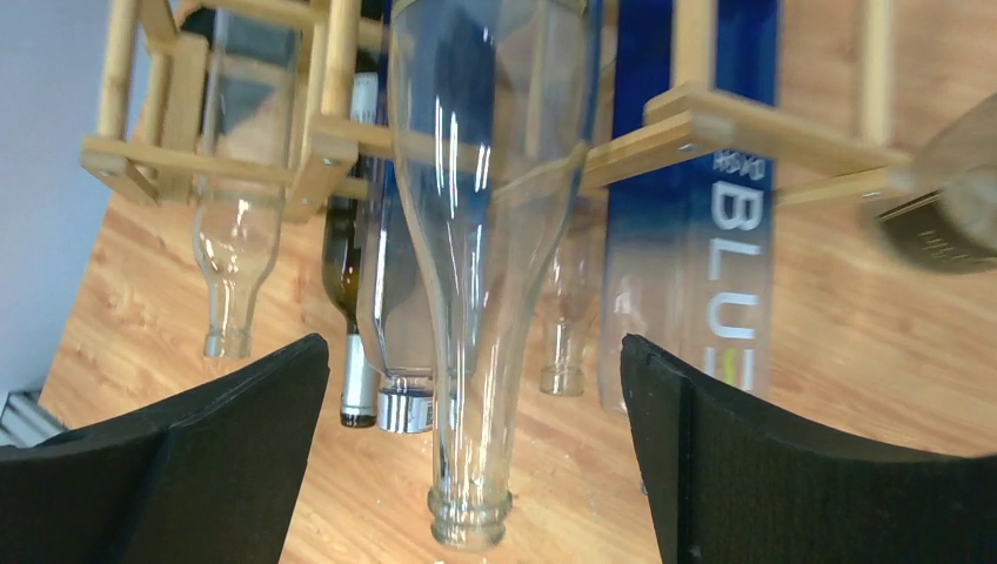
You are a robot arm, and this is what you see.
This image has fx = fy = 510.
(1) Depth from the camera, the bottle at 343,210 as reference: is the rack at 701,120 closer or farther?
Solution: closer
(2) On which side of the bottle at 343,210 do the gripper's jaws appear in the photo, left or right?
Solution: right
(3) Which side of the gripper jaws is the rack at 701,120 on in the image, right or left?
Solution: right
